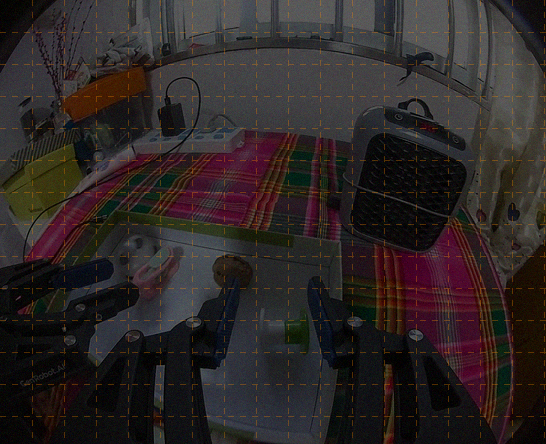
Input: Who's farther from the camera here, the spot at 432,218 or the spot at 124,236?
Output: the spot at 124,236
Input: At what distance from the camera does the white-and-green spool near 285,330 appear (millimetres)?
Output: approx. 123 millimeters
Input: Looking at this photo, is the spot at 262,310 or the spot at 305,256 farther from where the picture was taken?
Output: the spot at 305,256
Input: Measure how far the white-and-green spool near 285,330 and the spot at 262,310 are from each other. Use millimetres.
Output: approx. 32 millimeters
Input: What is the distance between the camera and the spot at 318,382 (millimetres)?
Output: approx. 114 millimeters
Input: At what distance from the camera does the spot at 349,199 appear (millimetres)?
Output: approx. 180 millimeters
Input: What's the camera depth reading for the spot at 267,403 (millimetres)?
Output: approx. 106 millimeters
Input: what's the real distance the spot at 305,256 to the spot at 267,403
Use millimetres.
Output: approx. 122 millimeters
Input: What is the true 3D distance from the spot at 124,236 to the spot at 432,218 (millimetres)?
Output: approx. 328 millimeters
